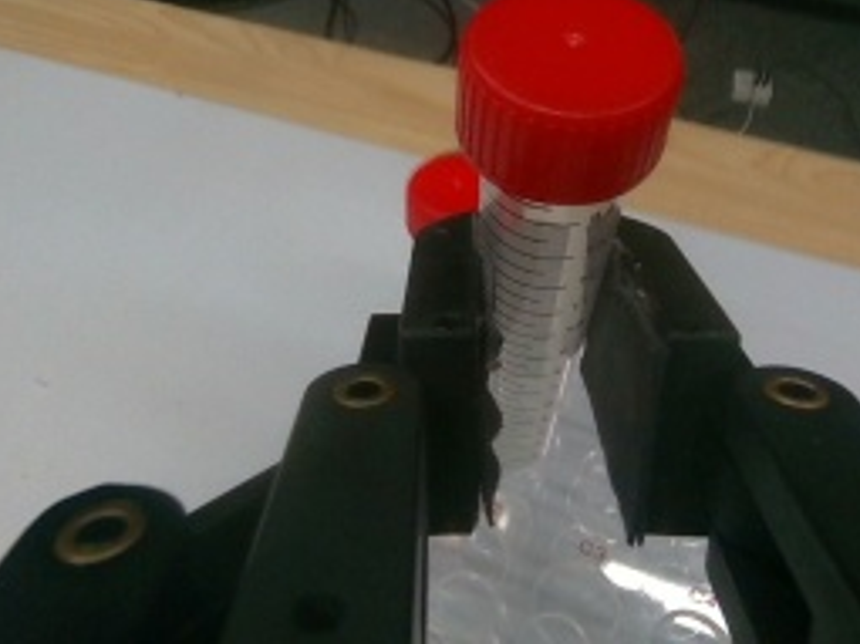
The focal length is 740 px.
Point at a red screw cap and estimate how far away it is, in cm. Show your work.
Location: (571, 55)
Endpoints: (458, 86), (677, 100)
Apparent size = √((677 − 458)² + (100 − 86)²) = 219 px
Physical size ≈ 1.7 cm
Distance = focal length × physical size ÷ apparent size = 740 × 1.7 ÷ 219 = 5.7 cm
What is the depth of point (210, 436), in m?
0.246
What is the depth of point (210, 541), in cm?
6.1
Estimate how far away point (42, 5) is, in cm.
46.1
